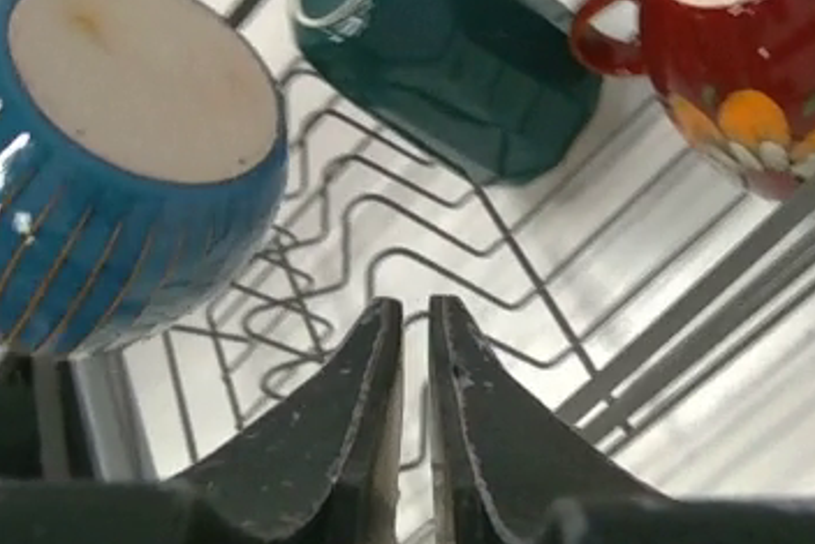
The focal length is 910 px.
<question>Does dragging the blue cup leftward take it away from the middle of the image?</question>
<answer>Yes.</answer>
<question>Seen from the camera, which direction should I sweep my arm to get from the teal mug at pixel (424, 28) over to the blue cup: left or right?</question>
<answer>Left.</answer>
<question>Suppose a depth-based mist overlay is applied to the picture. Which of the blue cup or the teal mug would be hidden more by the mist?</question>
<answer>The teal mug.</answer>
